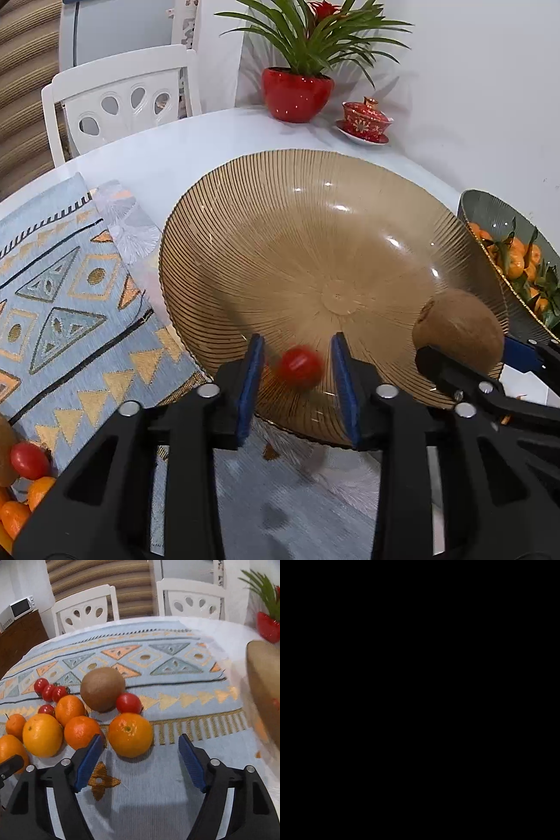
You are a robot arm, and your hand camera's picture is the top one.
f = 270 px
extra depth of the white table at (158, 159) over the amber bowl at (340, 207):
7.0 centimeters
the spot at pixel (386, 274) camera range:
24.5 centimeters
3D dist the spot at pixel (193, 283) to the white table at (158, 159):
27.3 centimeters
